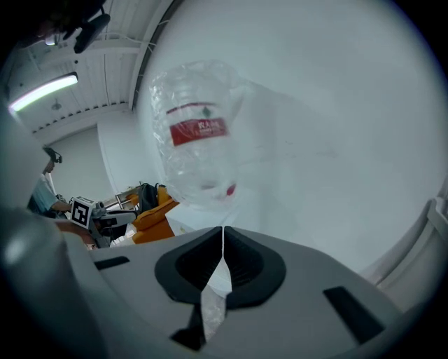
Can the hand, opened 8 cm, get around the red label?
Yes
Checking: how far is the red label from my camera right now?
Roughly 27.7 cm.
